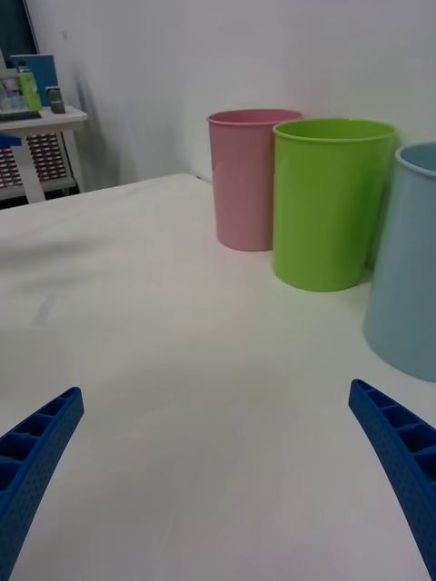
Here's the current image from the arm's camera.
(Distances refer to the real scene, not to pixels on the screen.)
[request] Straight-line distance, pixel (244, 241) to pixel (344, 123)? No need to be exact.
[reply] 246 mm
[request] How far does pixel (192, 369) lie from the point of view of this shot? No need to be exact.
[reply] 427 mm
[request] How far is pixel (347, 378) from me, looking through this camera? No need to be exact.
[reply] 401 mm
